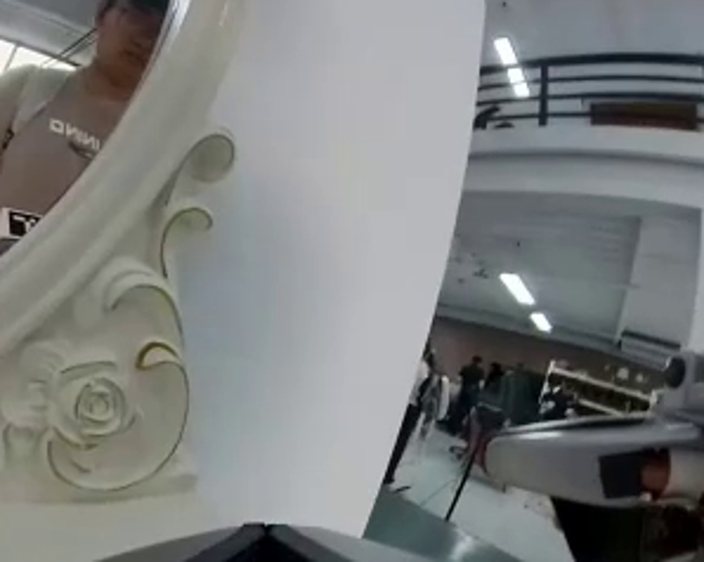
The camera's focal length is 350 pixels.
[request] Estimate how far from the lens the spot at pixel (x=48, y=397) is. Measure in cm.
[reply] 17.1cm
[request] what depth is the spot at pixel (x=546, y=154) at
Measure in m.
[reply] 2.420m
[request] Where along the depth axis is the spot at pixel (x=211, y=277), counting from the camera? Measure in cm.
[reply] 34.0cm
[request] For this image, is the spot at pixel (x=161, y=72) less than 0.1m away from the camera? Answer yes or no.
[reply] No
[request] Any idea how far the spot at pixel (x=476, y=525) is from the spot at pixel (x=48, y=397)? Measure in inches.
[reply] 123.3in
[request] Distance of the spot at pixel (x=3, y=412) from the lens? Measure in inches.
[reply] 6.0in
